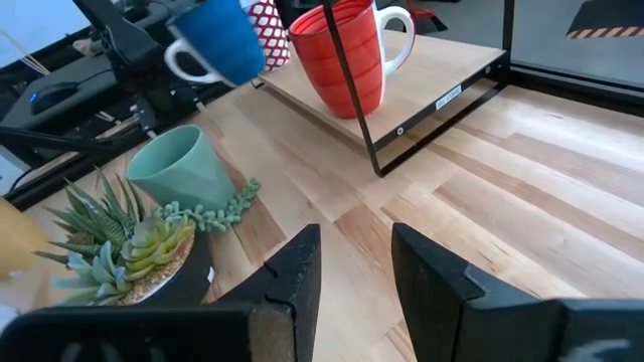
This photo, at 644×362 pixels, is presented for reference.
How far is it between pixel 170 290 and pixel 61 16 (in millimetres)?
3186

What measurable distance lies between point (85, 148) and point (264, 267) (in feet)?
2.282

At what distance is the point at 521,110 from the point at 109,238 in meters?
0.422

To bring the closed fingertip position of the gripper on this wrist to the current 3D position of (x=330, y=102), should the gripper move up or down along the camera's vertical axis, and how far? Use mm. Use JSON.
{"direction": "up", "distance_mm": 104}

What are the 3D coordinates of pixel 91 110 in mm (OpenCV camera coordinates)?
(-613, -185, 835)

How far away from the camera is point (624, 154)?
272 millimetres

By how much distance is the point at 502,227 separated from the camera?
26.3cm

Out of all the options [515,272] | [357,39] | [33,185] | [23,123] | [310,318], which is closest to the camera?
[310,318]

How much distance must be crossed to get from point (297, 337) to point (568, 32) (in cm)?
265.7

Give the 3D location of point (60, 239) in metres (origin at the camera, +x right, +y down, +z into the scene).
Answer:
(-0.393, 0.086, 0.475)

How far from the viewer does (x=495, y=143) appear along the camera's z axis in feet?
1.085

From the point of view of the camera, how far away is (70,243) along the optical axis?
254 mm

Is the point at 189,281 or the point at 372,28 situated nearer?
the point at 189,281

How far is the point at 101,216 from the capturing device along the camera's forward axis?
0.888 feet

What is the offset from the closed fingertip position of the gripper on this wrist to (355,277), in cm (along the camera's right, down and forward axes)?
(1.3, 6.2, 16.5)

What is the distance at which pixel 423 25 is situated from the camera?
2675 millimetres

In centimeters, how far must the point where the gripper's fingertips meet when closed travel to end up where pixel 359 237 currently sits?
19.7

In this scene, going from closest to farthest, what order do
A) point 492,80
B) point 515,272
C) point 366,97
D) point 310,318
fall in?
point 310,318 → point 515,272 → point 366,97 → point 492,80

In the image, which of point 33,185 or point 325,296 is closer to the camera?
point 325,296

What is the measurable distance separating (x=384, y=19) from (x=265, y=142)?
0.246 metres

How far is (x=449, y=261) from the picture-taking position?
76 millimetres

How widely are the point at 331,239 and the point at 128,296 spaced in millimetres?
174

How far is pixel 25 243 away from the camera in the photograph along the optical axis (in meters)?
0.446

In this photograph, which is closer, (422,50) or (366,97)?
(366,97)

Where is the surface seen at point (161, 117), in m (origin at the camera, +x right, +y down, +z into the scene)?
(-0.327, -0.127, 0.638)

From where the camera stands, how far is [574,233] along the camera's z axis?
24.0 cm

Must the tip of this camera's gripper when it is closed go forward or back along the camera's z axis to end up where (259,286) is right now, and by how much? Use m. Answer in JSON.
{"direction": "back", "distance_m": 0.045}
